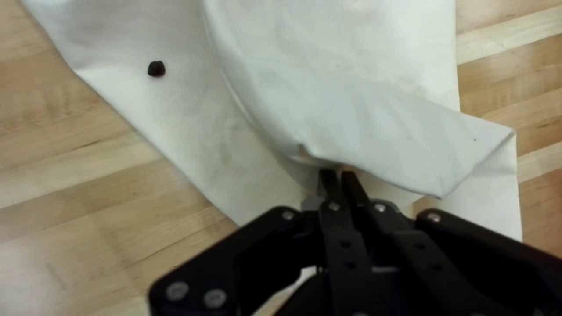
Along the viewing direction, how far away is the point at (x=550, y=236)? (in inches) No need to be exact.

13 in

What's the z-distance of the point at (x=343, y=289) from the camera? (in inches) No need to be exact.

3 in

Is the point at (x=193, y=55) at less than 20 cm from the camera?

no

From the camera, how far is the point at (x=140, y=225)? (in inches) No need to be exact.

11 in

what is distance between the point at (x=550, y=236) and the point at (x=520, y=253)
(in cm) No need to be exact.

33 cm

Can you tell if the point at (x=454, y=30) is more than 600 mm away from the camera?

no

